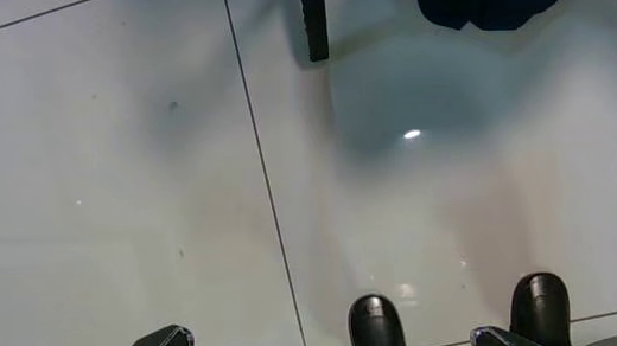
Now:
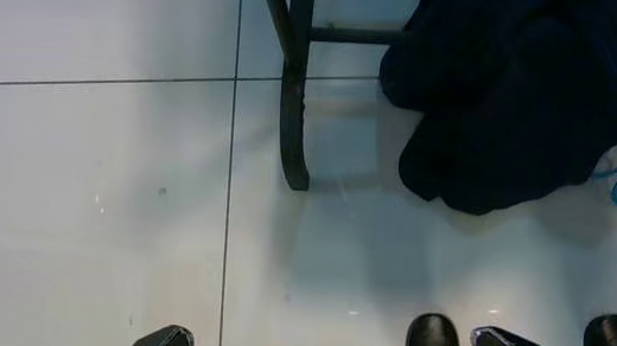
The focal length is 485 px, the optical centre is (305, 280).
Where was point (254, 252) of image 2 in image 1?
[291, 141]
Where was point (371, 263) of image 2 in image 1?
[418, 114]
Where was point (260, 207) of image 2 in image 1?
[284, 92]
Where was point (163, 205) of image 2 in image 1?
[177, 122]
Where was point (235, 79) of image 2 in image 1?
out of view
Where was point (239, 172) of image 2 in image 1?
[250, 61]
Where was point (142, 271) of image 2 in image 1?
[176, 201]
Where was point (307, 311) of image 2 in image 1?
[365, 184]
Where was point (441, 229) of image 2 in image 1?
[481, 55]
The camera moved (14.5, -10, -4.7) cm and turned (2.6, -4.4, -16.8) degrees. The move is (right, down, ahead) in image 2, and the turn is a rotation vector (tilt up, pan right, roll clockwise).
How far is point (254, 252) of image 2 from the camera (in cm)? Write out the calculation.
Match in image 1: (291, 141)
Lens distortion: small
With the camera's turn undone = (291, 141) rotated by (-2.6, 4.4, 16.8) degrees = (365, 171)
Parallax in x = 365 − 254 = 111 px
Pixels from centre = 365 − 305 = 60 px
Depth = (focal length × move right − pixels from centre × move ahead) ÷ parallax = (485 × 14.5 − 60 × (-4.7)) ÷ 111 = (7032.5 − (-282)) ÷ 111 = 7314.5 ÷ 111 = 65.9 cm
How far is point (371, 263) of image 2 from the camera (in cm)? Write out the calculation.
Match in image 1: (418, 114)
Lens distortion: small
With the camera's turn undone = (418, 114) rotated by (-2.6, 4.4, 16.8) degrees = (497, 180)
Parallax in x = 497 − 371 = 126 px
Pixels from centre = 497 − 305 = 192 px
Depth = (focal length × move right − pixels from centre × move ahead) ÷ parallax = (485 × 14.5 − 192 × (-4.7)) ÷ 126 = (7032.5 − (-902.4)) ÷ 126 = 7934.9 ÷ 126 = 63.0 cm
